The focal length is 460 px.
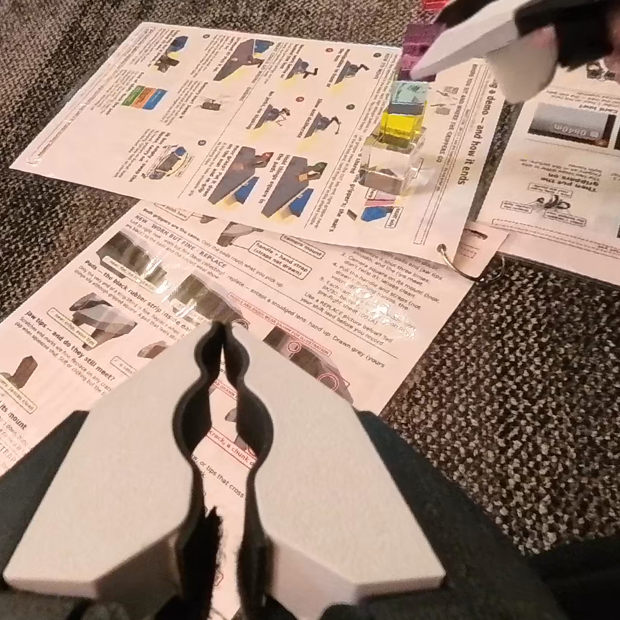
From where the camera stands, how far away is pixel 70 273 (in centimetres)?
36.8

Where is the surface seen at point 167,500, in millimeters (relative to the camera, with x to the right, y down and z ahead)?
(-24, 32, 69)

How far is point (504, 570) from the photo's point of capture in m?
0.068

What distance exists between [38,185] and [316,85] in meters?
0.300

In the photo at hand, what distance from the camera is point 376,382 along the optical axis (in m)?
0.319

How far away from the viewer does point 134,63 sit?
0.551 meters

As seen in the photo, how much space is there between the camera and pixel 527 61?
31.3cm

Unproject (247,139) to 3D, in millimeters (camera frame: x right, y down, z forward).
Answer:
(-69, -161, 467)

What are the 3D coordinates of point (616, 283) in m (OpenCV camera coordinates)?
(0.206, -0.012, 0.371)

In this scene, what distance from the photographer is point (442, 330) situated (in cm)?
34.5

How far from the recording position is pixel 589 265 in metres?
0.379

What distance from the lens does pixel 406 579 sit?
0.208ft

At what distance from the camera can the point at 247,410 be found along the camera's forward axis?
103mm
